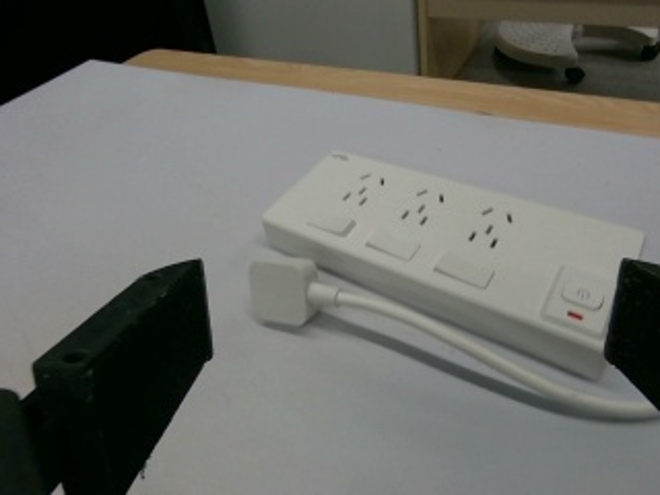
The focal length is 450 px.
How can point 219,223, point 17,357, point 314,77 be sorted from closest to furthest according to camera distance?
point 17,357
point 219,223
point 314,77

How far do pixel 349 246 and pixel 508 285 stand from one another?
91 mm

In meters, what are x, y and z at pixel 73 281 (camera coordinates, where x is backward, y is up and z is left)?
(-0.322, -0.023, 0.176)

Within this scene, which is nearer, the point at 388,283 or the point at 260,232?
the point at 388,283

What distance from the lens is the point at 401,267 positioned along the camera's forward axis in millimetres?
244

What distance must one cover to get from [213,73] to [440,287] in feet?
1.620

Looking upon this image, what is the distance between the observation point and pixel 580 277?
0.215 metres

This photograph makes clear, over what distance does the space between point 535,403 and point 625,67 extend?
186.2 centimetres

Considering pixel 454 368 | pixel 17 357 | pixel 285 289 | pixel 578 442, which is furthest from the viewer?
pixel 17 357

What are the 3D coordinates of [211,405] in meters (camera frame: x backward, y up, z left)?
(-0.234, -0.081, 0.060)

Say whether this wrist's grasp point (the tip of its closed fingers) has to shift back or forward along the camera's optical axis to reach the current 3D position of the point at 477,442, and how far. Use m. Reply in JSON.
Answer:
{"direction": "forward", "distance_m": 0.084}

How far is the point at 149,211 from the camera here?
1.201 ft

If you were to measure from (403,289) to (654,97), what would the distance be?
5.397 ft

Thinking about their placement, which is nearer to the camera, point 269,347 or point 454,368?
point 454,368

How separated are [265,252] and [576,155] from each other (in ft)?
0.788

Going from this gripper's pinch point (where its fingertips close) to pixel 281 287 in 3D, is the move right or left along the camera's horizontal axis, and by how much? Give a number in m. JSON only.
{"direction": "left", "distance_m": 0.044}

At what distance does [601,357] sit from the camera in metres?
0.193

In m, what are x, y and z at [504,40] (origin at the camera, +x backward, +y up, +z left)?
(-1.657, 0.793, -0.667)

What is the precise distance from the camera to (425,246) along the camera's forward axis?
0.251 metres

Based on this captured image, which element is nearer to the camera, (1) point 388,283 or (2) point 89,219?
(1) point 388,283

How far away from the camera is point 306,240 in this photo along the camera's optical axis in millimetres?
279

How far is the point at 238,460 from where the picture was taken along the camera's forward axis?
8.29 inches

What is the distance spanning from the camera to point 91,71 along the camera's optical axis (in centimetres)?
62.0

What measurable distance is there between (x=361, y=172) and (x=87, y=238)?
21.6 centimetres

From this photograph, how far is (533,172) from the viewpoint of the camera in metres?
0.317

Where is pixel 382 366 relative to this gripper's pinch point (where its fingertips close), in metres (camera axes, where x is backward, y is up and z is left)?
(-0.120, -0.053, -0.010)

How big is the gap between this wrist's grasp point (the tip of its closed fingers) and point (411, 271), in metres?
0.132
